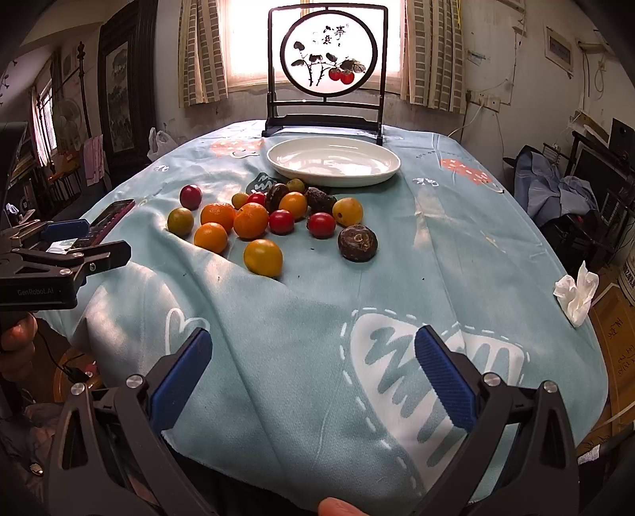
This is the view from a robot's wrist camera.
- To reach the white plate located at x=336, y=162, which is stationary, would the red tomato located at x=320, y=224 move closer to the camera or farther from the camera?
- farther
- Is the red tomato located at x=320, y=224 narrow enough to fit between fingers with a 0.05 metres opening?
- yes
- The small orange fruit located at x=210, y=237 doesn't move. Which way, right or left, does the white plate located at x=336, y=162 need to travel in the image to reach it?
- left
